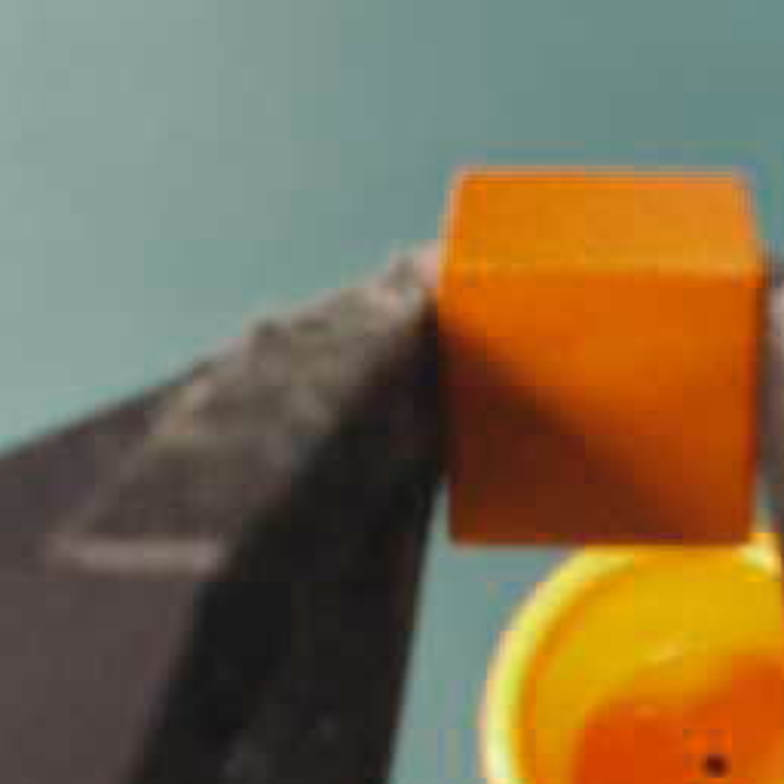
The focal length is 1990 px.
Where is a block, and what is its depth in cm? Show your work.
Position in the image: (595, 289)
Opposite edges: (601, 173), (601, 540)
Size in the image = 540 - 173 = 367 px
True size: about 2.9 cm
Distance from the camera = focal length * true size / size in the image = 1990 * 2.9 / 367 = 15.7 cm
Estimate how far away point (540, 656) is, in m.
0.292
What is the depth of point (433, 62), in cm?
38.2
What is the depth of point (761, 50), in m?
0.380
